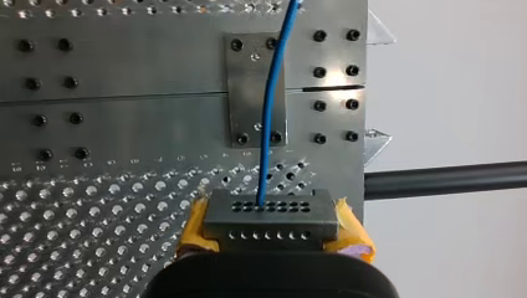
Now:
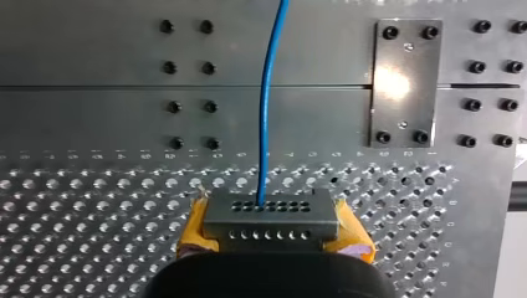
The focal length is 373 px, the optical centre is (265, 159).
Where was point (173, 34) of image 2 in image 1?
[33, 52]
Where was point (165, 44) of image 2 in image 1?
[26, 62]
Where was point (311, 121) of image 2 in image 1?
[175, 127]
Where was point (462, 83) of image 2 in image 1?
[308, 87]
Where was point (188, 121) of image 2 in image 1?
[55, 133]
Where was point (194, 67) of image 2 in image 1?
[57, 82]
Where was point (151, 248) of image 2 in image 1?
[31, 259]
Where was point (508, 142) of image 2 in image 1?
[355, 137]
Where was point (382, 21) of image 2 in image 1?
[228, 35]
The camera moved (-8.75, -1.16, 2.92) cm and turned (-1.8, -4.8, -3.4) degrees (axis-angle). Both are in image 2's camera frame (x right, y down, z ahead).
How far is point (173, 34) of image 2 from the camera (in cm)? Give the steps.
Same point in image 1: (33, 52)
Lens distortion: small
With the camera's turn undone = (33, 52) rotated by (1.8, 4.8, 3.4) degrees = (79, 32)
Shift in x = 79 - 173 = -94 px
Pixels from centre = 79 - 265 = -186 px
Depth = (focal length * move right - pixels from centre * move ahead) / shift = (373 * (-8.75) - (-186) * 2.92) / (-94) = (-3263.75 - (-543.12)) / (-94) = -2720.63 / (-94) = 28.9 cm
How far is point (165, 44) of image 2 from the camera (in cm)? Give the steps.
Same point in image 1: (26, 62)
Lens distortion: small
With the camera's turn undone = (26, 62) rotated by (1.8, 4.8, 3.4) degrees = (72, 42)
Shift in x = 72 - 165 = -93 px
Pixels from centre = 72 - 265 = -193 px
Depth = (focal length * move right - pixels from centre * move ahead) / shift = (373 * (-8.75) - (-193) * 2.92) / (-93) = (-3263.75 - (-563.56)) / (-93) = -2700.19 / (-93) = 29.0 cm
